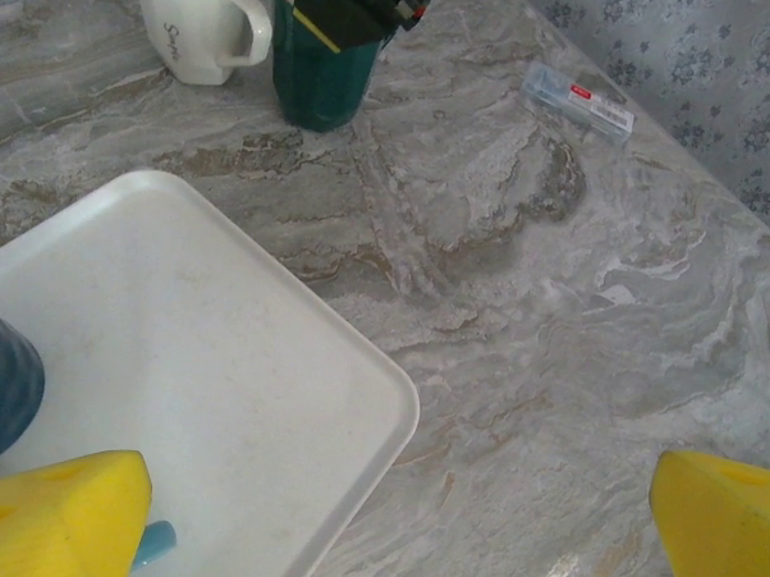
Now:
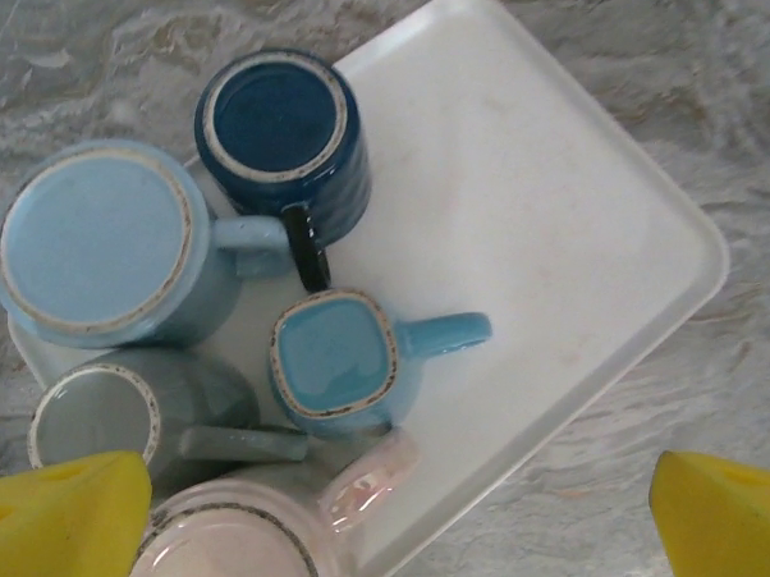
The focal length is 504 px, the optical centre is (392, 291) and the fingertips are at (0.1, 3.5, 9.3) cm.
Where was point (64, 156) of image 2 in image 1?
out of view
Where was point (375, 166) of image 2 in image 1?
[50, 358]
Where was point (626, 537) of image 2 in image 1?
out of view
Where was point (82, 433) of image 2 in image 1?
out of view
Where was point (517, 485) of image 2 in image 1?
out of view
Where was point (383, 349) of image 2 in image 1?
out of view
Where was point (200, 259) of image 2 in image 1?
out of view
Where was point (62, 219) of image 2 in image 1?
out of view
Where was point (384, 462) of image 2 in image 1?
out of view
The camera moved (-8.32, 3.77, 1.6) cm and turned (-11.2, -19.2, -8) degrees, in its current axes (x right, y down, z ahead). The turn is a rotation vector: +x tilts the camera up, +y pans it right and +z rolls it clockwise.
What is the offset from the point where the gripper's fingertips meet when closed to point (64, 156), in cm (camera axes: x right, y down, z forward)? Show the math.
In image 1: out of view, so can't triangulate
Depth by eye ≈ 23.9 cm
Right of the camera ≈ -15.8 cm
Down from the camera ≈ -6.5 cm
Offset = (right, down, depth) - fingertips = (-15.8, -6.5, 23.9) - (0.1, 3.5, 9.3) = (-15.9, -10.0, 14.6) cm
Between the fingers? no
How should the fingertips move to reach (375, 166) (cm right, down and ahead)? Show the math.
In image 1: (50, 358)
Lens distortion: small
With the camera's turn undone = (50, 358) rotated by (11.2, 19.2, 8) degrees = (258, 225)
Disparity in x = 258 - 375 = -117 px
Pixels from centre = 258 - 392 = -134 px
Depth = (focal length * move right - pixels from centre * move ahead) / disparity = (504 * (-8.32) - (-134) * 1.6) / (-117) = (-4193.28 - (-214.4)) / (-117) = -3978.88 / (-117) = 34.0 cm
Right of the camera = (x - centre x) * depth / focal length = (375 - 392) * 34.0 / 504 = -1.1 cm
Down from the camera = (y - centre y) * depth / focal length = (166 - 291) * 34.0 / 504 = -8.4 cm
Offset = (right, down, depth) - fingertips = (-1.1, -8.4, 34.0) - (0.1, 3.5, 9.3) = (-1.2, -11.9, 24.7) cm
Between the fingers? no
